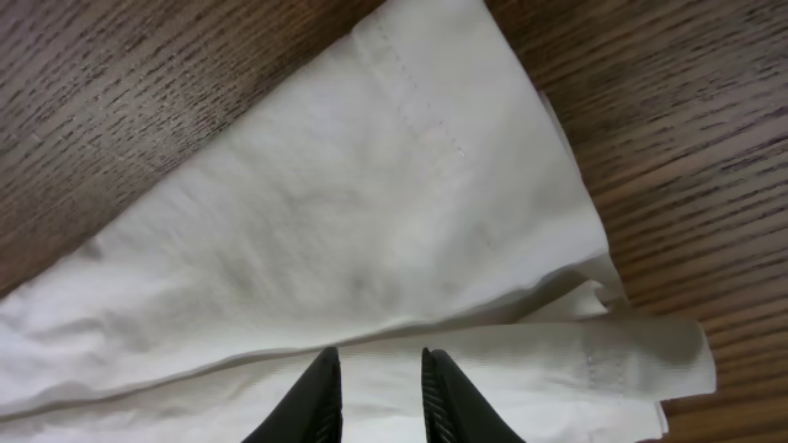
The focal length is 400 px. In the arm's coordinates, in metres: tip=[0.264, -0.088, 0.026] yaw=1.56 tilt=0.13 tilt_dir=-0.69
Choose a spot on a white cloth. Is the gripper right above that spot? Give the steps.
White cloth: pixel (382, 213)
Spot straight below the gripper: (399, 279)
Gap right in the picture ≈ -0.005 m
Gap up in the picture ≈ 0.022 m
Picture right, in the arm's axes = (cos(yaw), sin(yaw)) = (cos(1.56), sin(1.56)) = (0.011, 1.000)
Picture up, in the arm's axes = (-sin(yaw), cos(yaw)) = (-1.000, 0.011)
Move = gap right * picture right + gap up * picture up = -0.005 * (0.011, 1.000) + 0.022 * (-1.000, 0.011) = (-0.022, -0.005) m
Goal = tip + move = (0.264, -0.088) + (-0.022, -0.005) = (0.242, -0.093) m
Length of the move = sqrt((-0.022)^2 + (-0.005)^2) = 0.023 m
Lined up (within 0.02 m)? 0.023 >= 0.02, so no
